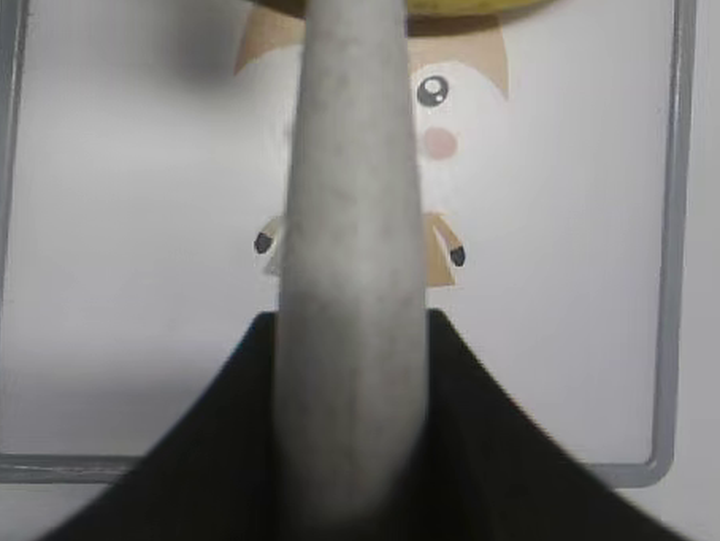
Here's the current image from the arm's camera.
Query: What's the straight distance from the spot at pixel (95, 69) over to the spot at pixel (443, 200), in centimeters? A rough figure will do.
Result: 11
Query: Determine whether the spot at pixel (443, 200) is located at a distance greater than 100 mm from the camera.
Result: Yep
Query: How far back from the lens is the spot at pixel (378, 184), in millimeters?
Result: 91
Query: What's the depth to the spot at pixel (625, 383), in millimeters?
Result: 262
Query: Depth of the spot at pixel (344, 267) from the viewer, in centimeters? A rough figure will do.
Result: 9
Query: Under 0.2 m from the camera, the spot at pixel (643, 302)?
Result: Nope
